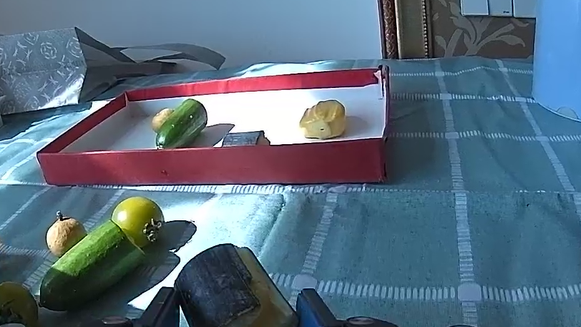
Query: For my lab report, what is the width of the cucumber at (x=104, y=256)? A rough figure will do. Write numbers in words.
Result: Thirty-two millimetres.
